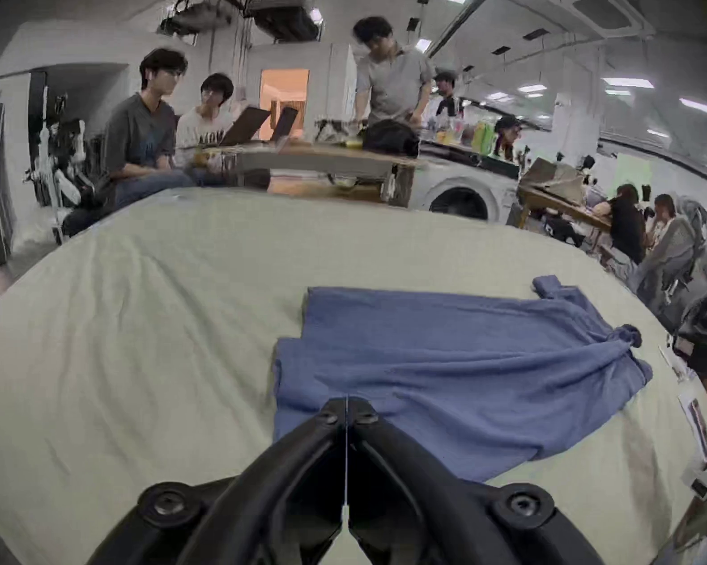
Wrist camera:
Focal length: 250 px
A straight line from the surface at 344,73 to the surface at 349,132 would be 514 cm long.
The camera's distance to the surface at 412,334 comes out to 31 cm.
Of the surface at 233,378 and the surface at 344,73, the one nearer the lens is the surface at 233,378.
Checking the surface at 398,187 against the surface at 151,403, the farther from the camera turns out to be the surface at 398,187.
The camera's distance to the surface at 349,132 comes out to 112 cm.
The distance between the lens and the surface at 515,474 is 16 cm.
